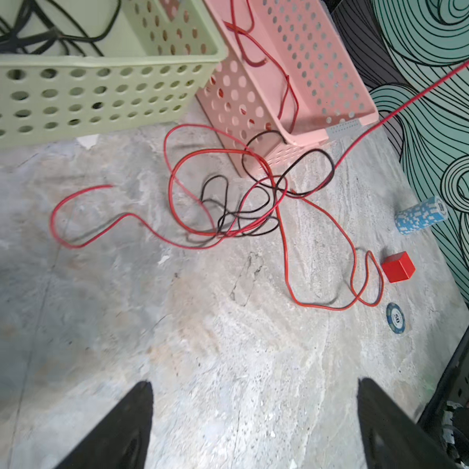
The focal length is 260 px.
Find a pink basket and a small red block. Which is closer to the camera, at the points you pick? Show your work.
Pink basket: at (240, 98), depth ≈ 24.9 cm
Small red block: at (398, 267), depth ≈ 38.3 cm
Comparison: 24.9 < 38.3
Closer to the camera: pink basket
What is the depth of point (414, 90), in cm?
56.0
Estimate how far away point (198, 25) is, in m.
0.22
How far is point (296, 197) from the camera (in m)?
0.34
